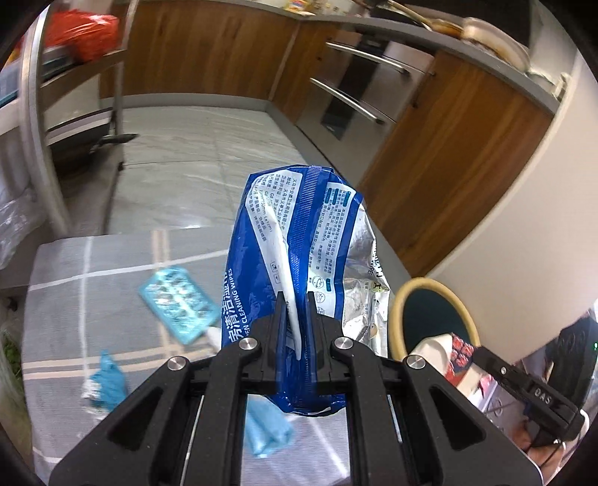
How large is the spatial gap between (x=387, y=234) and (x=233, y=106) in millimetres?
1315

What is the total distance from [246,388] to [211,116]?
1450 mm

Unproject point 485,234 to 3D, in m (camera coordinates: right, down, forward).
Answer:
(0.391, -0.022, 0.356)

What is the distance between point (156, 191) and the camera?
65.4cm

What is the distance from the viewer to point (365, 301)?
0.13 m

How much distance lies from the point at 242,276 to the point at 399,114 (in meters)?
0.74

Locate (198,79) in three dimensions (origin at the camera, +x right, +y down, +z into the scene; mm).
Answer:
(-609, -1034, 1062)

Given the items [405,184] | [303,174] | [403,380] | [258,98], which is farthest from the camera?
[258,98]

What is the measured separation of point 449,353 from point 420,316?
1.005 feet

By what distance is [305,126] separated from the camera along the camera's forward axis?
1070mm

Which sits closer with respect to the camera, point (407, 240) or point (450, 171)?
point (450, 171)

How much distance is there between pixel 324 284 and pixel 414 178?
0.63 m

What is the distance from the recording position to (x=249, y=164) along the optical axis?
3.054 ft

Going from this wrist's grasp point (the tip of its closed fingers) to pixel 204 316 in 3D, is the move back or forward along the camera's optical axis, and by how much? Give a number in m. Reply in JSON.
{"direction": "forward", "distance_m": 0.124}

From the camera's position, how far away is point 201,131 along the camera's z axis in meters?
1.00

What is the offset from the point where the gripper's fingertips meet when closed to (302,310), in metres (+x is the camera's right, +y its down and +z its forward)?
(0.003, -0.002, -0.020)

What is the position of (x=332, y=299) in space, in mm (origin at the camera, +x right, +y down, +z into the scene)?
(19, 29, 120)

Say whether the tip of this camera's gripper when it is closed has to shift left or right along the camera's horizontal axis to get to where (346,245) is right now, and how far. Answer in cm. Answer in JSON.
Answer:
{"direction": "right", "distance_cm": 2.8}

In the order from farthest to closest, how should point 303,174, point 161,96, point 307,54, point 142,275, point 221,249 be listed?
point 161,96, point 307,54, point 221,249, point 142,275, point 303,174

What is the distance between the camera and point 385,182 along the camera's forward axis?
0.71m

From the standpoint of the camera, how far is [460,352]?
15.7 cm

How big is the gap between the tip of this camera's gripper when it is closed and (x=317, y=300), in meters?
0.02

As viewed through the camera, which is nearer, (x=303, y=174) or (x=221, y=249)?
(x=303, y=174)

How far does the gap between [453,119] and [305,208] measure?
62.0 cm

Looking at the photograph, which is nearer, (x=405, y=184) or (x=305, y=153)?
(x=405, y=184)

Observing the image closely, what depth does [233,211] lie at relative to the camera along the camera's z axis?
721 millimetres

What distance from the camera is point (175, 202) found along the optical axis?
65.7 centimetres
